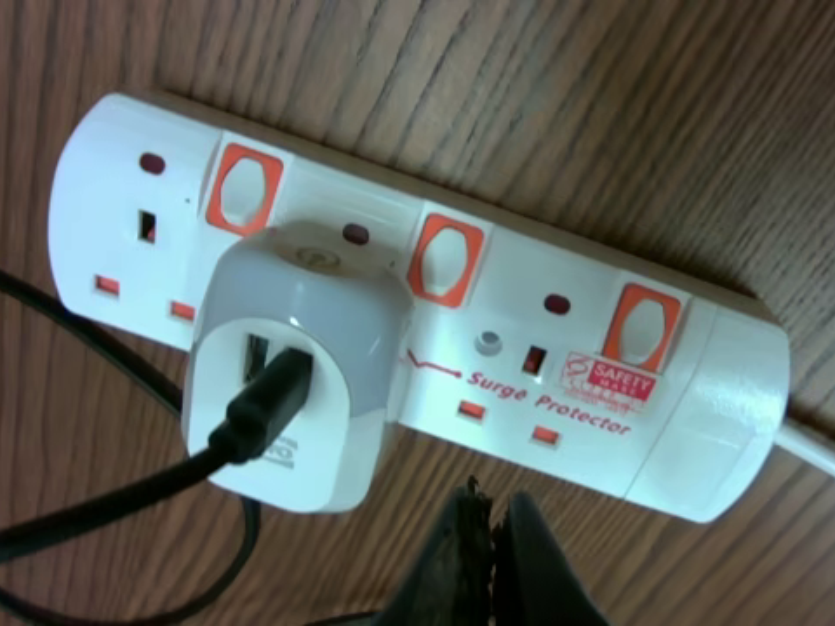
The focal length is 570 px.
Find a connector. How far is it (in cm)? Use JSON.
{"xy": [268, 402], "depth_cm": 10.5}
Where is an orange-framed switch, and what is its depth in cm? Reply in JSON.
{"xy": [646, 313], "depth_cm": 14.6}
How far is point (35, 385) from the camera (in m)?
0.205
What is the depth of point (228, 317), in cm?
11.8
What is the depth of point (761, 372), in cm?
14.7
